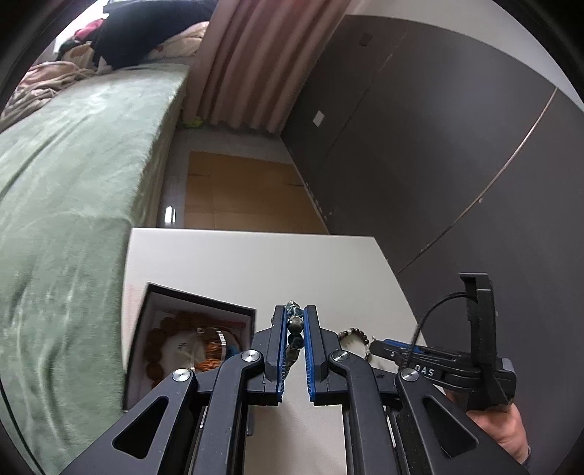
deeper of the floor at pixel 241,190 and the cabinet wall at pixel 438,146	the floor
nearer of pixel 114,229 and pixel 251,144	pixel 114,229
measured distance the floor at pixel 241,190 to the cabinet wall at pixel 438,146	0.893 m
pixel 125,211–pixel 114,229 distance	0.042 m
